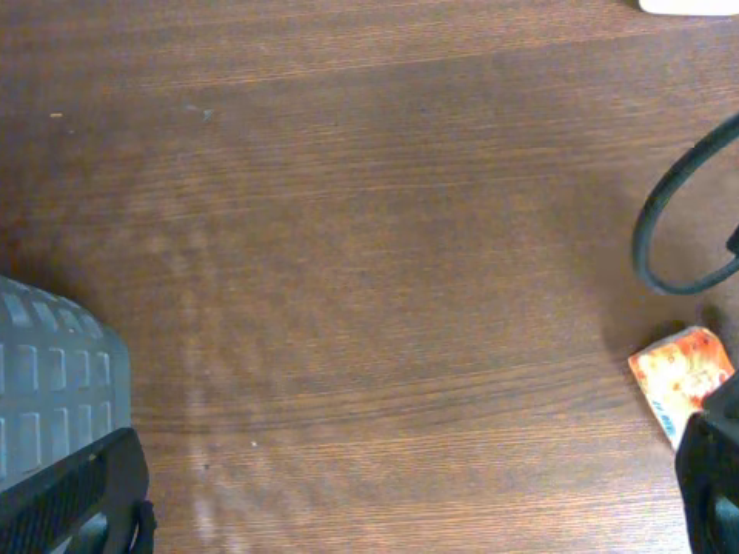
Pixel 424,450 and pixel 162,162 differ in depth, and the closer of them is pixel 424,450.
The 3D distance between pixel 716,157 and pixel 162,162 comes to 43cm.
Looking through the camera, pixel 425,62 is about 40cm away.
Pixel 556,146 sits 37cm from the camera.
Measured from the camera, pixel 590,42 is 38cm away.
By my estimate, pixel 162,513 is 36cm from the camera.
